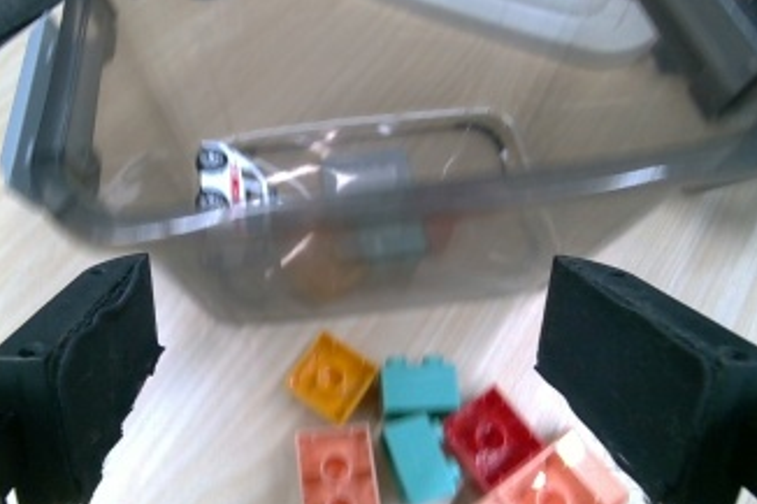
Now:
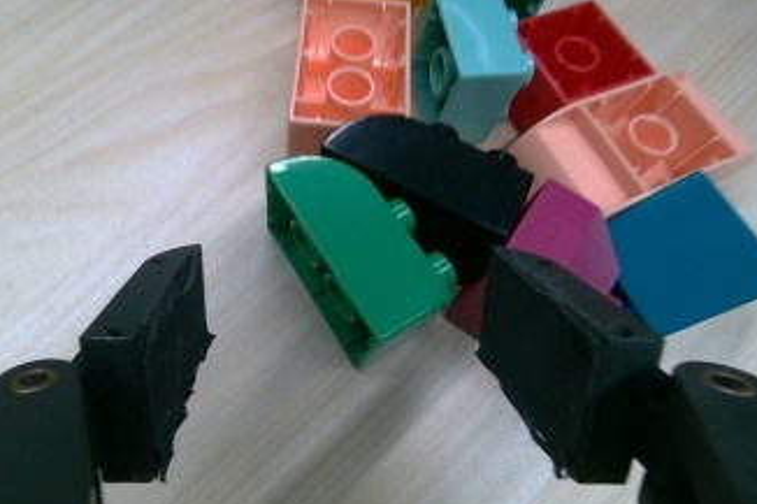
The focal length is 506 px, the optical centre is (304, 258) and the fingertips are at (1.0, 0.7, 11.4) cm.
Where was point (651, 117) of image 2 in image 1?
[548, 488]
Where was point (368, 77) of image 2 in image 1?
[350, 497]
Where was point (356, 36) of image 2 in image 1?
[336, 461]
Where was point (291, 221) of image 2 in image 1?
out of view
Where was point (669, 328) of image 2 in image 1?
out of view
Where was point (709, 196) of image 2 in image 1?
out of view
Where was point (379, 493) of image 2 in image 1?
out of view
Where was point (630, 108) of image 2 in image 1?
[532, 484]
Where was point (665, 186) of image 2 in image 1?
out of view
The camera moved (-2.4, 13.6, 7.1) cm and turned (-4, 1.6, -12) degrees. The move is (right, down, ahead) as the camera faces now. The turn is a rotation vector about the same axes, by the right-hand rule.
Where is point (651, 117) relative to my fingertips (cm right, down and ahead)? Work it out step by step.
Match in image 1: (548, 488)
Lens distortion: small
With the camera's turn undone = (548, 488) rotated by (4, -1.6, 12) degrees = (477, 486)
Disparity in y = 486 − 117 = 369 px
Pixels from centre = 486 − 258 = 228 px
Depth = (focal length × move down − pixels from centre × move ahead) / disparity = (506 × 13.6 − 228 × 7.1) / 369 = (6881.6 − 1618.8) / 369 = 5262.8 / 369 = 14.3 cm
Right of the camera = (x − centre x) × depth / focal length = (651 − 304) × 14.3 / 506 = 9.8 cm
Down from the camera = (y − centre y) × depth / focal length = (117 − 258) × 14.3 / 506 = -4.0 cm
From the fingertips = (right, down, depth) − fingertips = (9.8, -4.0, 14.3) − (1.0, 0.7, 11.4) = (8.8, -4.7, 2.9) cm
Is that point where the fingertips would close? no
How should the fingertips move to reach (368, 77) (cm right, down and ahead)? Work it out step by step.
Match in image 1: (350, 497)
Lens distortion: small
With the camera's turn undone = (350, 497) rotated by (4, -1.6, 12) degrees = (289, 458)
Disparity in y = 458 − 77 = 381 px
Pixels from centre = 458 − 258 = 200 px
Depth = (focal length × move down − pixels from centre × move ahead) / disparity = (506 × 13.6 − 200 × 7.1) / 381 = (6881.6 − 1420) / 381 = 5461.6 / 381 = 14.3 cm
Right of the camera = (x − centre x) × depth / focal length = (368 − 304) × 14.3 / 506 = 1.8 cm
Down from the camera = (y − centre y) × depth / focal length = (77 − 258) × 14.3 / 506 = -5.1 cm
From the fingertips = (right, down, depth) − fingertips = (1.8, -5.1, 14.3) − (1.0, 0.7, 11.4) = (0.8, -5.8, 2.9) cm
Is that point where the fingertips would close? no
